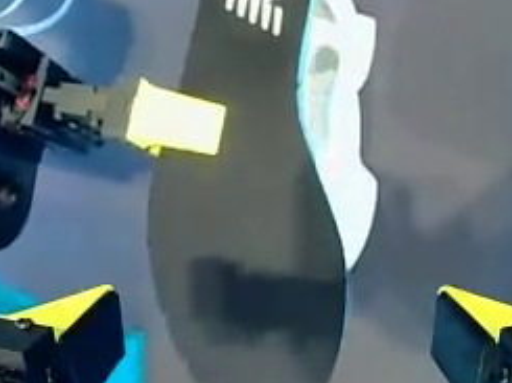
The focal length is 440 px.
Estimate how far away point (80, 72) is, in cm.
56.9
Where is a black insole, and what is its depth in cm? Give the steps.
Location: (243, 233)
Opposite edges: (153, 180), (314, 165)
Size in the image = sqrt((314 - 153)**2 + (180 - 165)**2) = 162 px
True size ~ 7.2 cm
Distance = focal length * true size / size in the image = 440 * 7.2 / 162 = 19.6 cm
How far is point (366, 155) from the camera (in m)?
0.435
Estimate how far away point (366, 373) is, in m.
0.393
